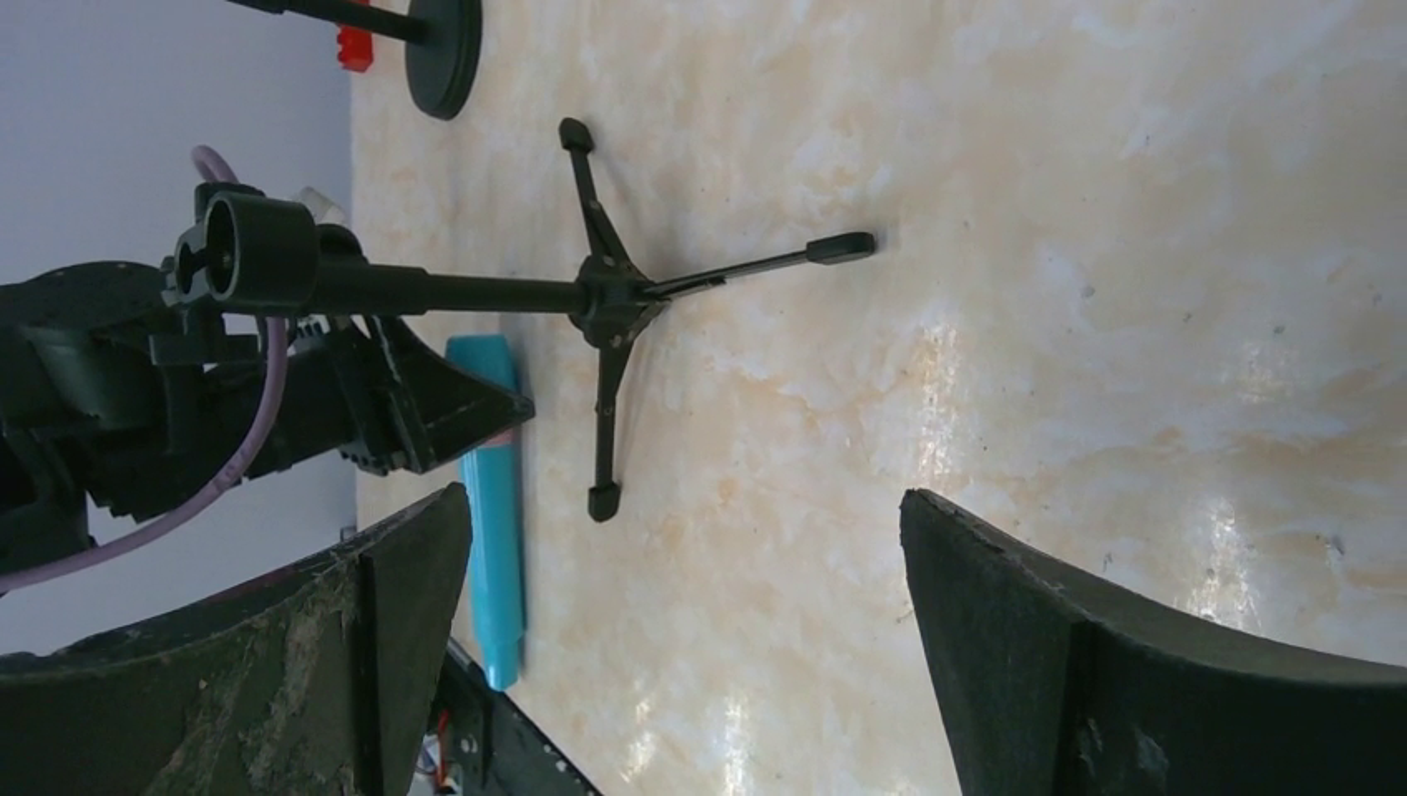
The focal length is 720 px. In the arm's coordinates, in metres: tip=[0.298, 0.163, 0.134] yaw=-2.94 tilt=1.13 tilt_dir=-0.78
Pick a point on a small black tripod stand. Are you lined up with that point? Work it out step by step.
Small black tripod stand: at (276, 266)
Spot straight below the gripper: (981, 464)
Error right in the image ≈ -0.096 m
Error up in the image ≈ 0.054 m
Image right, in the arm's axes = (cos(yaw), sin(yaw)) = (cos(-2.94), sin(-2.94)) = (-0.980, -0.200)
Image up, in the arm's axes = (-sin(yaw), cos(yaw)) = (0.200, -0.980)
Move = error right · image right + error up · image up = -0.096 · (-0.980, -0.200) + 0.054 · (0.200, -0.980) = (0.105, -0.034) m
New position = tip + move = (0.298, 0.163) + (0.105, -0.034) = (0.403, 0.129) m
Length of the move = √(0.105² + (-0.034)²) = 0.110 m
Lined up (within 0.02 m)? 0.110 ≥ 0.02, so no
